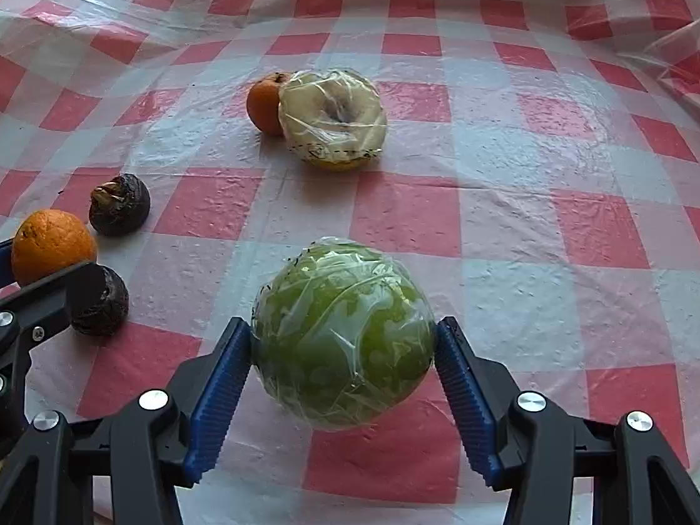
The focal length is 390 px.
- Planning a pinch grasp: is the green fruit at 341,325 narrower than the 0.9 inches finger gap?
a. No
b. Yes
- a
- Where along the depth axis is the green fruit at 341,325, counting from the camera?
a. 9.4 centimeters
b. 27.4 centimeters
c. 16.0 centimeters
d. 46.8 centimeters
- a
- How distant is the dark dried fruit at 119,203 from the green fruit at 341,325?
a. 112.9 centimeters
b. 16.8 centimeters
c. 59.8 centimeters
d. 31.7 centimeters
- b
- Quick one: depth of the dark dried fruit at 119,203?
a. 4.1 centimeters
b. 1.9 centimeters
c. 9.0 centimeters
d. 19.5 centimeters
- d
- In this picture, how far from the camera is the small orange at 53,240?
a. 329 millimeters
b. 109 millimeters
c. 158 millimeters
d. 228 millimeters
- b
